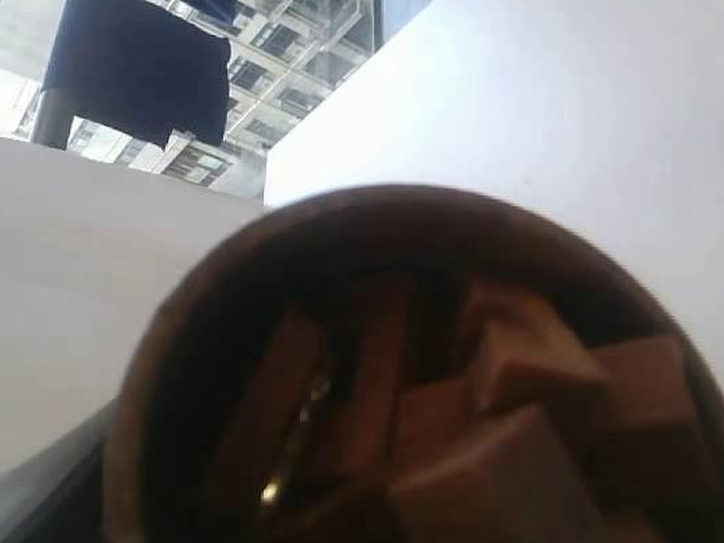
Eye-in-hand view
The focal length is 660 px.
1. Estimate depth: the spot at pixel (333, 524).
0.073 metres
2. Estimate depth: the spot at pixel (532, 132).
0.383 metres
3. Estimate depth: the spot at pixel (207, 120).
1.113 metres
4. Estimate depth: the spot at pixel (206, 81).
1.137 metres
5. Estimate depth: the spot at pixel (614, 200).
0.325 metres
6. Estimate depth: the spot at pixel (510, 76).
0.411 metres
